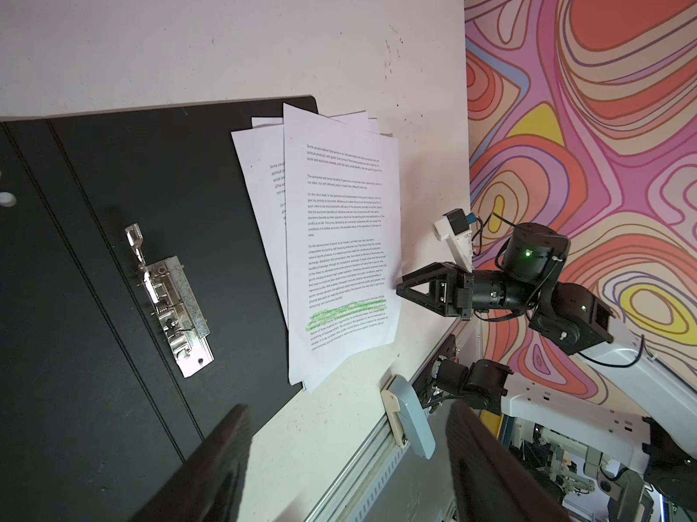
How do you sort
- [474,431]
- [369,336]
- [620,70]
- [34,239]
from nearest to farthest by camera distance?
[474,431] → [34,239] → [369,336] → [620,70]

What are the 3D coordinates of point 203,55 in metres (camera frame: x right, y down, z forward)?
(-0.123, -0.162, 0.243)

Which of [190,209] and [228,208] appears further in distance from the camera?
[228,208]

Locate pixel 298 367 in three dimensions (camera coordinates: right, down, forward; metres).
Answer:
(-0.062, 0.122, 0.358)

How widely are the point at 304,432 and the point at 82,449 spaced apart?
0.234 m

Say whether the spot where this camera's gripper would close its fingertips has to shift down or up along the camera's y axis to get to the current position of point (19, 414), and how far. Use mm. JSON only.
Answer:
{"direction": "down", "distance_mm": 42}

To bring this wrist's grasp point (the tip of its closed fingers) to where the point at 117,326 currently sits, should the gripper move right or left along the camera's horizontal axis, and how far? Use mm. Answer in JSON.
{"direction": "left", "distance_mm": 172}

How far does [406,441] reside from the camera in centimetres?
56.5

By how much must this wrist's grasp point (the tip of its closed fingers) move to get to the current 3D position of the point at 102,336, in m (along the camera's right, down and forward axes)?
(-0.179, 0.002, 0.118)

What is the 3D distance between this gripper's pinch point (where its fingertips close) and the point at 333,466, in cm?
41.7

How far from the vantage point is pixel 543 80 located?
1.997ft

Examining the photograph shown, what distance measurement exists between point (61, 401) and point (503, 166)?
82.8 cm

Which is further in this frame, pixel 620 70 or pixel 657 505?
pixel 657 505

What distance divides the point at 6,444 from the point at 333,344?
294mm

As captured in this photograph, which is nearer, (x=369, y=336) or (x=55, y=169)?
(x=55, y=169)

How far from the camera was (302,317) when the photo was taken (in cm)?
35.5

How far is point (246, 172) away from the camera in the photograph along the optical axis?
0.281 meters

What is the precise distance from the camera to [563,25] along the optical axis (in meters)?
0.562

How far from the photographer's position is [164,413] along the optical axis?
0.822ft

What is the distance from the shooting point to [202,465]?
0.068 metres

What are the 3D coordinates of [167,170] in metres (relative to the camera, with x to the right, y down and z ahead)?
(-0.146, -0.068, 0.231)

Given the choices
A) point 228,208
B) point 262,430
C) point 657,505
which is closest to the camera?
point 228,208

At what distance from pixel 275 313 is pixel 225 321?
57 millimetres

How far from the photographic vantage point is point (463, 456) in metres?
0.084

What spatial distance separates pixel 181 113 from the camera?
0.766ft

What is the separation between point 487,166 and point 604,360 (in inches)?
18.90

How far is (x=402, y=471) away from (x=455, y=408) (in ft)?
2.057
